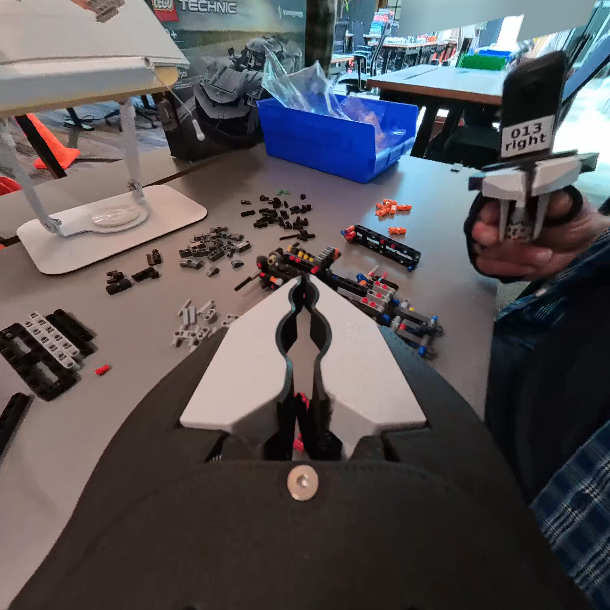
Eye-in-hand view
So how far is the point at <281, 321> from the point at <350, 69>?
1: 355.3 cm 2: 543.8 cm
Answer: 2: 543.8 cm
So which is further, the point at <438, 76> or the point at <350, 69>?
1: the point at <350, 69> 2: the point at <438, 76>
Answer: 1: the point at <350, 69>
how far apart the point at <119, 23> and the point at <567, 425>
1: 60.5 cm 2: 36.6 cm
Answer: 1: 60.5 cm
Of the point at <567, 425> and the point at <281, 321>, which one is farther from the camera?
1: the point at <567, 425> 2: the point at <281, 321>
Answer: 1: the point at <567, 425>
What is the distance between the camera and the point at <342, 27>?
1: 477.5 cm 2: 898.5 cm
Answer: 1: 477.5 cm
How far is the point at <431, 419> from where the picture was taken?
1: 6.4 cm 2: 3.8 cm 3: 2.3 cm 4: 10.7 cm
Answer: 1: 6.4 cm
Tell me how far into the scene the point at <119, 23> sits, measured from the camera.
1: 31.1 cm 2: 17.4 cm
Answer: 1: 31.1 cm
